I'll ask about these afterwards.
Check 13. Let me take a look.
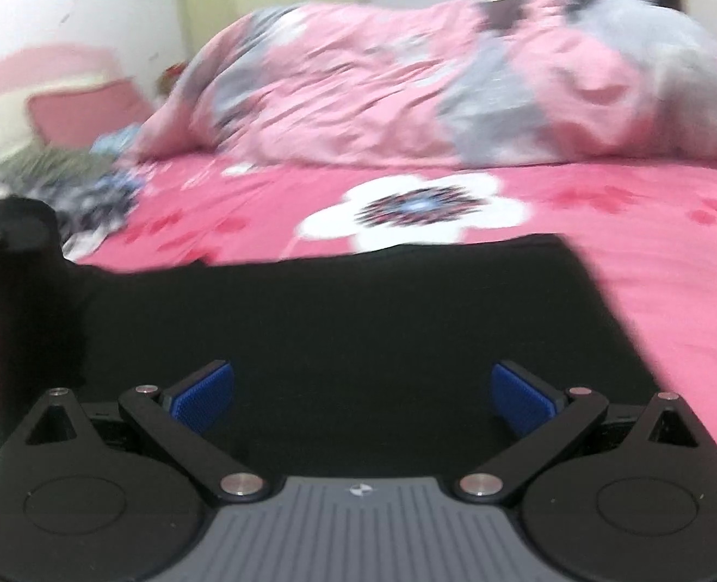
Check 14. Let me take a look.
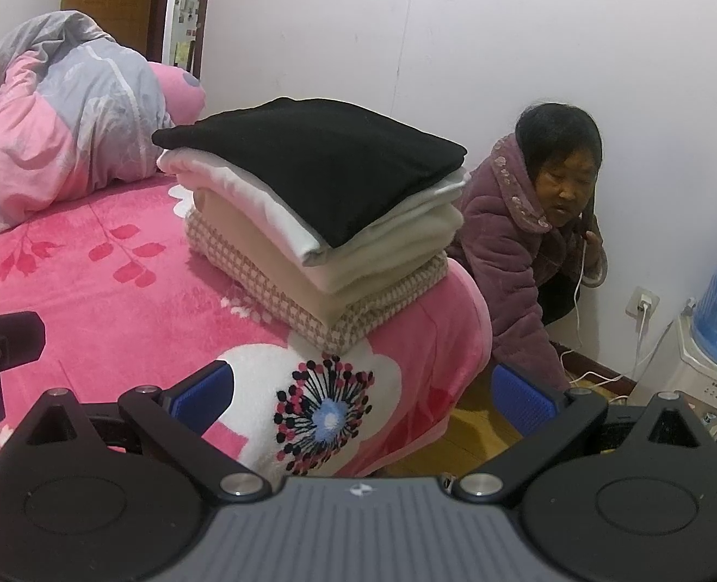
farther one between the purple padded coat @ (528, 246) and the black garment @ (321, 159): the purple padded coat
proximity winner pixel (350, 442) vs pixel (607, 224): pixel (350, 442)
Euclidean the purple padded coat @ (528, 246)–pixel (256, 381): 591 mm
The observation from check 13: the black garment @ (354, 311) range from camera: 259 mm
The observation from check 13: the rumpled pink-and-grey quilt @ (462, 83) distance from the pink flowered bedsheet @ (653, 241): 417 mm
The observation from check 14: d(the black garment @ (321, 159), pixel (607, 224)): 1001 mm
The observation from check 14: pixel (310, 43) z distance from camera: 1352 mm
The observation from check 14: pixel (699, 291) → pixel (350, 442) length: 1104 mm
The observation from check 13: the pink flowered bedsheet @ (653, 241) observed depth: 293 mm
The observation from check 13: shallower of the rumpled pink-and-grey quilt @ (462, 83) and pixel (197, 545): pixel (197, 545)
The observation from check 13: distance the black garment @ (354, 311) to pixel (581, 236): 222 mm
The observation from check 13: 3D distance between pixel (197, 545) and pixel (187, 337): 212 mm
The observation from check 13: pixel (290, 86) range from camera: 818 mm
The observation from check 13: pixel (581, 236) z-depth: 324 mm
